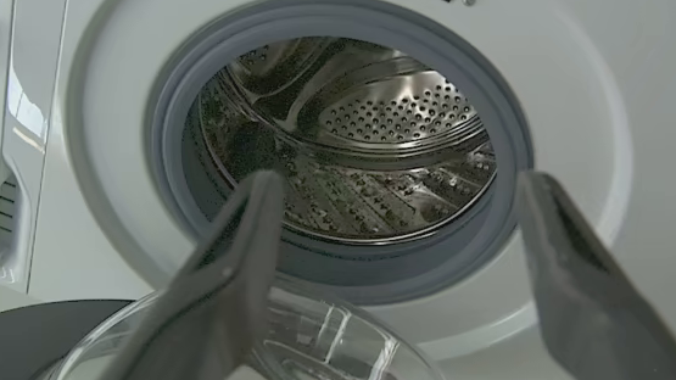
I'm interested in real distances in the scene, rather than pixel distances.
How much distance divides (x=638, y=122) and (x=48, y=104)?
48.3 centimetres

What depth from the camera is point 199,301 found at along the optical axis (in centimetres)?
8.7

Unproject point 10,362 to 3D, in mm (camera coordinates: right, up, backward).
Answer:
(-214, -112, -414)

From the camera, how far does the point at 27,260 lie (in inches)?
25.91

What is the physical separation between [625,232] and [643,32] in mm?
193

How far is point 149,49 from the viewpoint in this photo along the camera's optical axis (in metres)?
0.488

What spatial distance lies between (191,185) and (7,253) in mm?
229

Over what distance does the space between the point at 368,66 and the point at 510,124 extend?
43.9 cm

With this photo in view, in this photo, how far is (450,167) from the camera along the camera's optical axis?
89.1 centimetres

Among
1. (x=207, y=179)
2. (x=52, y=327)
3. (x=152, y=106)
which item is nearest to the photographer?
(x=52, y=327)

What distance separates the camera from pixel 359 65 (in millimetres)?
892

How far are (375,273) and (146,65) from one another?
318mm

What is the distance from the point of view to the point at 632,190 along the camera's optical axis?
48.5 cm

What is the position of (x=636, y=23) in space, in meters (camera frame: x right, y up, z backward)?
(0.206, 0.115, -0.394)

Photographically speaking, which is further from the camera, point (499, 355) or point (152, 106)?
point (499, 355)

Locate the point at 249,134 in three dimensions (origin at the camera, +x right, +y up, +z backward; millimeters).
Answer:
(-129, 81, -886)

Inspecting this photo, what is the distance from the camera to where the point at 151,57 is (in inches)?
19.45

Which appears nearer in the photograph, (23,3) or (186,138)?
(23,3)

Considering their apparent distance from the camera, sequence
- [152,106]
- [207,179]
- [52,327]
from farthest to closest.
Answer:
[207,179] → [152,106] → [52,327]

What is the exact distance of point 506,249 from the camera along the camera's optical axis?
570mm

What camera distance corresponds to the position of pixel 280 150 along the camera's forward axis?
945 millimetres

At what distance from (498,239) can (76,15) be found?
1.332ft

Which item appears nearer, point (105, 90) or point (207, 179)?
point (105, 90)
